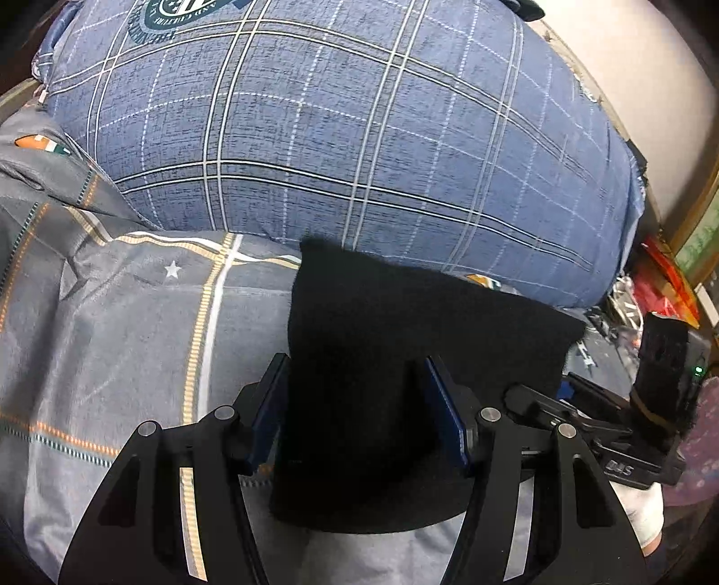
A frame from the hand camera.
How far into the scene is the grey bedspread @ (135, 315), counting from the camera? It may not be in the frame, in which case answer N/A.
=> ~17.1 cm
